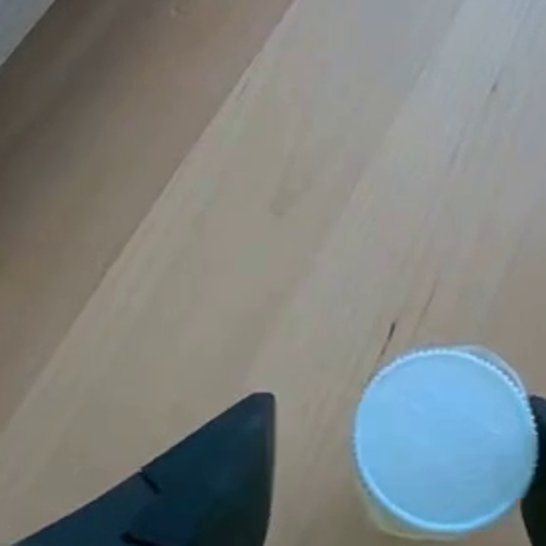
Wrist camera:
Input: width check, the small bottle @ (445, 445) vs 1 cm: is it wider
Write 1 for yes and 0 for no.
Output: 1
